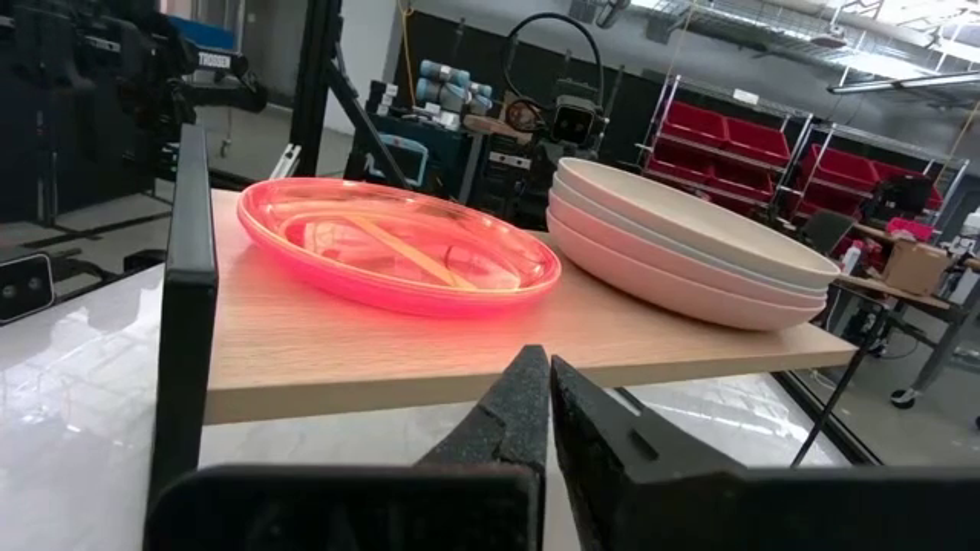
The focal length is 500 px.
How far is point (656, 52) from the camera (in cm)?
421.9
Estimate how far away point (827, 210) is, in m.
3.572
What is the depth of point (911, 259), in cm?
298.5
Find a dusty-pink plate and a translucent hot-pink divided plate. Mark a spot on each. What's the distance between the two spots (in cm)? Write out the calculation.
Dusty-pink plate: pixel (699, 300), depth ≈ 26.4 cm
Translucent hot-pink divided plate: pixel (403, 251), depth ≈ 24.9 cm
Difference across the image ≈ 15.7 cm
Depth difference = 26.4 - 24.9 = 1.5 cm
Distance = √(difference across the image² + depth difference²) = √(15.7² + 1.5²) = 15.8 cm
